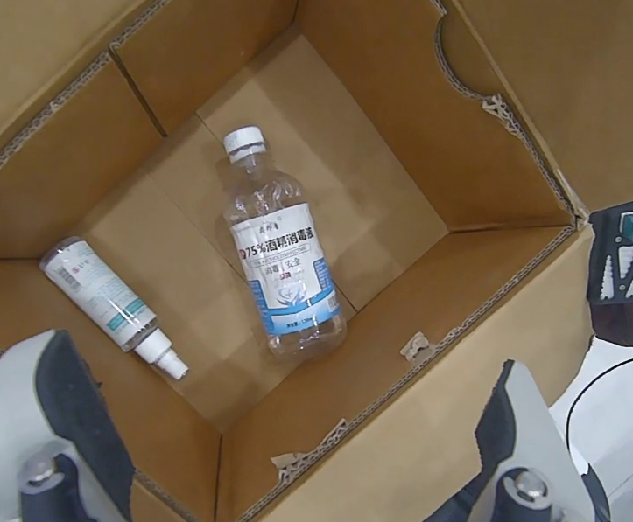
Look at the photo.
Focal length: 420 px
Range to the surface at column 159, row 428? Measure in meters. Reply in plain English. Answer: From where the picture was taken, the surface at column 159, row 428 is about 0.275 meters away.
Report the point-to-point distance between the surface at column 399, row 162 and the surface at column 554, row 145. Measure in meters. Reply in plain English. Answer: The surface at column 399, row 162 and the surface at column 554, row 145 sit about 0.158 meters from each other.
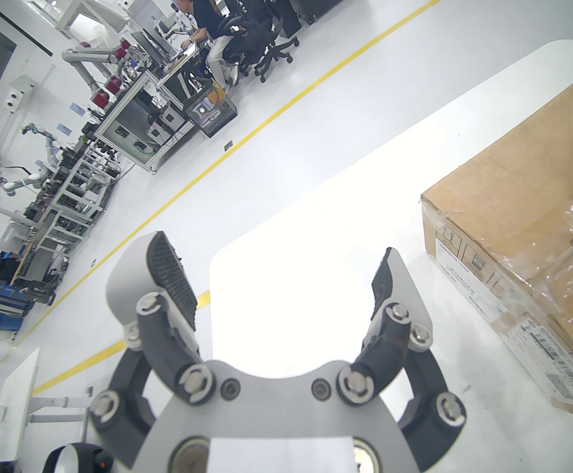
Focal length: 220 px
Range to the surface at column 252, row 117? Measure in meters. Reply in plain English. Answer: From where the picture was taken, the surface at column 252, row 117 is about 2.273 meters away.
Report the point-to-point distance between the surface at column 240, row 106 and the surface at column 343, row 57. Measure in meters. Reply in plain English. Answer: The surface at column 240, row 106 and the surface at column 343, row 57 sit about 1.264 meters from each other.
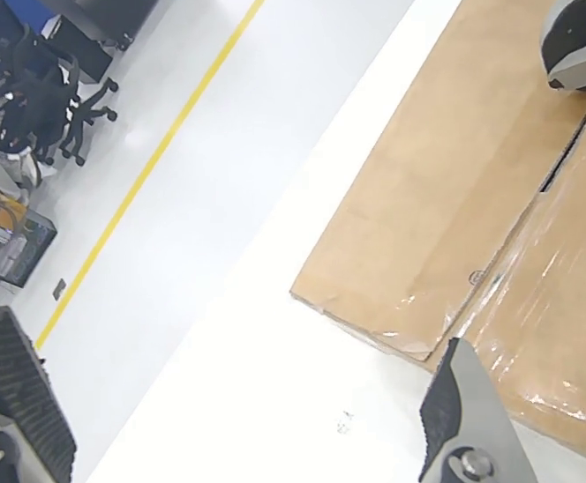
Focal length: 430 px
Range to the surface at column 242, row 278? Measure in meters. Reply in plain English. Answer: From where the picture was taken, the surface at column 242, row 278 is about 0.582 meters away.
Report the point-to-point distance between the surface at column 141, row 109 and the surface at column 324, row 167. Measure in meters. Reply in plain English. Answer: The surface at column 141, row 109 and the surface at column 324, row 167 sit about 2.402 meters from each other.
